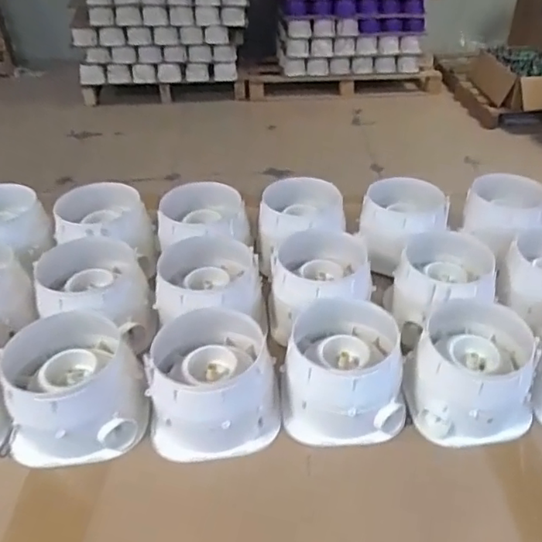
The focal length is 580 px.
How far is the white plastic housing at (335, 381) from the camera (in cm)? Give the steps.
Edges: (340, 297), (340, 445)
Actual size ≈ 16.5 cm
Apparent size = 445 - 297 = 148 px
Distance from the camera = focal length * actual size / apparent size = 580 * 16.5 / 148 = 64.7 cm
